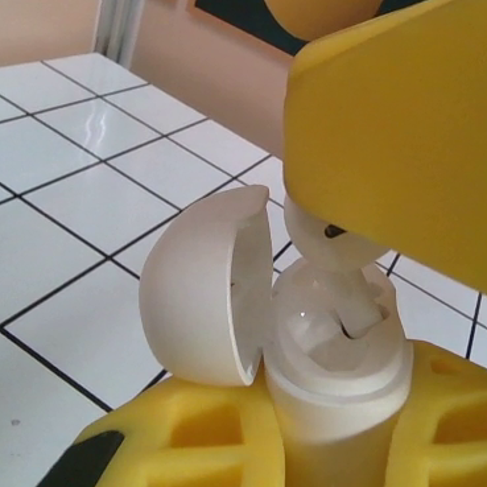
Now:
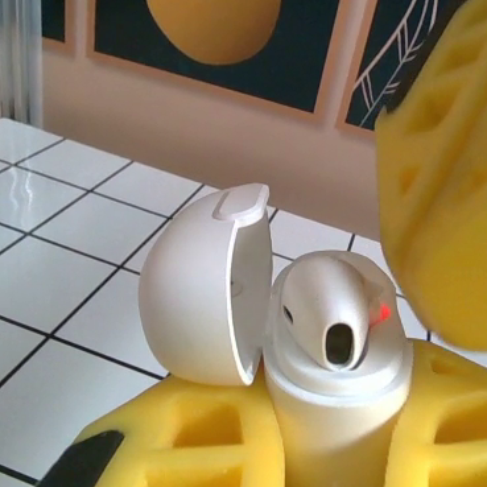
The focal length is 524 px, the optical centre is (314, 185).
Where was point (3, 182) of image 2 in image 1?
[87, 110]
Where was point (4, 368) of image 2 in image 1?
[63, 276]
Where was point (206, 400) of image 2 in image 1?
moved
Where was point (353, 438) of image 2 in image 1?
moved
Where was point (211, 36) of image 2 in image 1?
[310, 12]
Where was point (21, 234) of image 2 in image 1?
[97, 160]
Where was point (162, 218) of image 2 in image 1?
[228, 176]
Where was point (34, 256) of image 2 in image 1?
[106, 183]
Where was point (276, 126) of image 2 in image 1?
hidden
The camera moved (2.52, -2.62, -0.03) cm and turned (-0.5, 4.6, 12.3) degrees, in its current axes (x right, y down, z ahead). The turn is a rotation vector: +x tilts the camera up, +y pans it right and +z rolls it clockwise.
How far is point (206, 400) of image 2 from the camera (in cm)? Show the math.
In image 1: it moved, so can't triangulate
Estimated depth ≈ 6.7 cm
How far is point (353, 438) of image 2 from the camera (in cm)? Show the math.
In image 1: it moved, so can't triangulate
Estimated depth ≈ 6.5 cm
